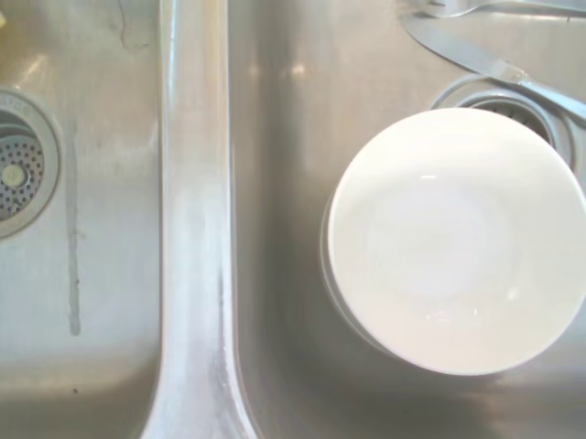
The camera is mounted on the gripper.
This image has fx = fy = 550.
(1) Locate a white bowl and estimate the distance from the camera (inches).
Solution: 456,240, 14 inches
